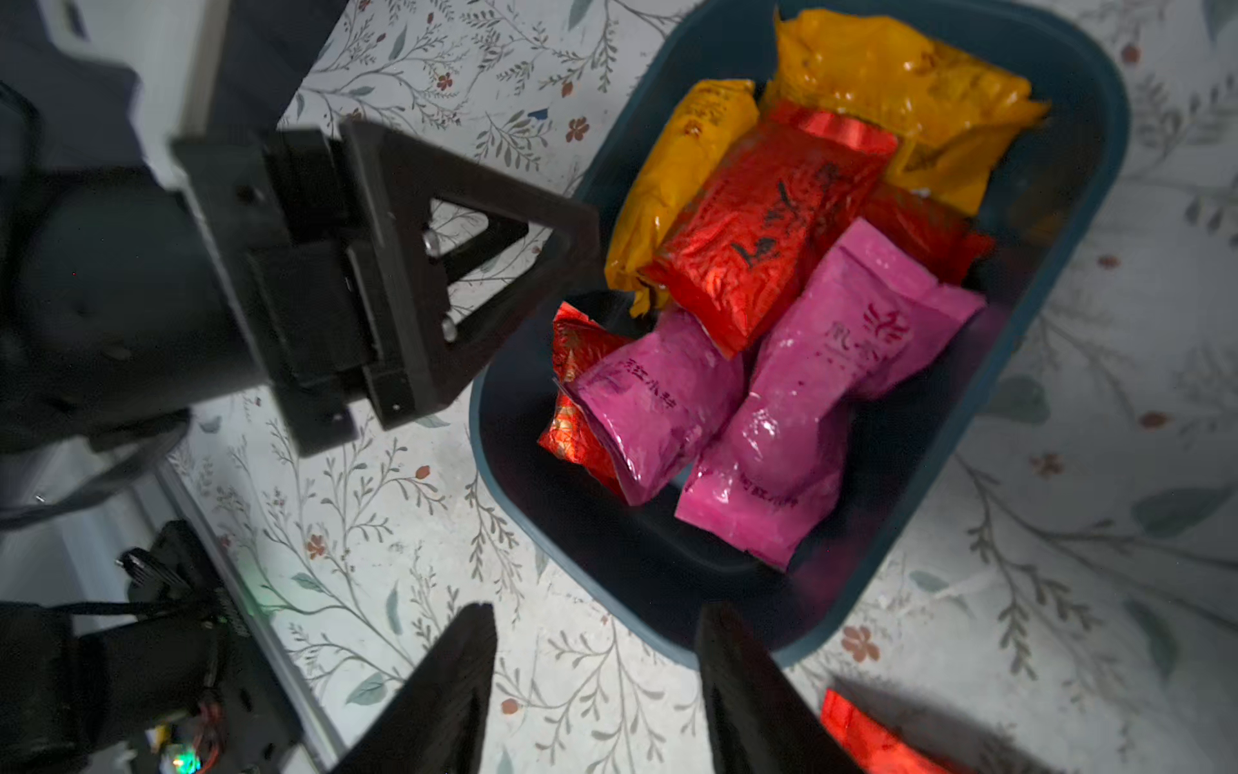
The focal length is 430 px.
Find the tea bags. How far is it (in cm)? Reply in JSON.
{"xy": [757, 241], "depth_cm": 16.3}
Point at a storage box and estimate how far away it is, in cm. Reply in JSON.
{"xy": [1113, 128], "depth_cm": 13.3}
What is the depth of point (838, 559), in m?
0.151
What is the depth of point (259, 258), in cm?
8.1
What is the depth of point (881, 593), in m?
0.187
